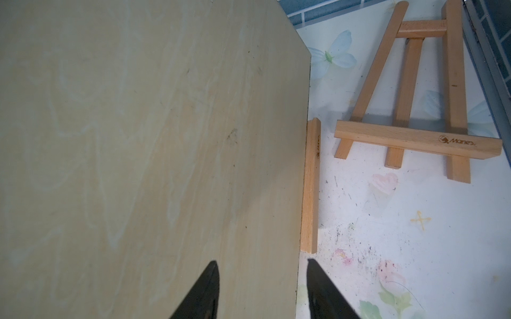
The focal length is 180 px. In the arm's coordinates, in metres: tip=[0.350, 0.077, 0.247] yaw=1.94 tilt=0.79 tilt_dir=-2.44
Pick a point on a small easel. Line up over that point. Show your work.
Small easel: pixel (462, 146)
Where the gripper would land: (297, 237)
Offset right in the picture ≈ 0.217 m
Offset up in the picture ≈ 0.112 m
Picture right, in the arm's axes = (cos(yaw), sin(yaw)) = (cos(1.94), sin(1.94)) = (-0.361, 0.933)
Picture up, in the arm's axes = (-sin(yaw), cos(yaw)) = (-0.933, -0.361)
Move = offset right × picture right + offset up × picture up = 0.217 × (-0.361, 0.933) + 0.112 × (-0.933, -0.361) = (-0.183, 0.162) m
Target = tip + move = (0.350, 0.077) + (-0.183, 0.162) = (0.167, 0.239) m
Distance to move = √((-0.183)² + 0.162²) = 0.244 m
Lined up already (within 0.02 m)? 0.244 ≥ 0.02, so no
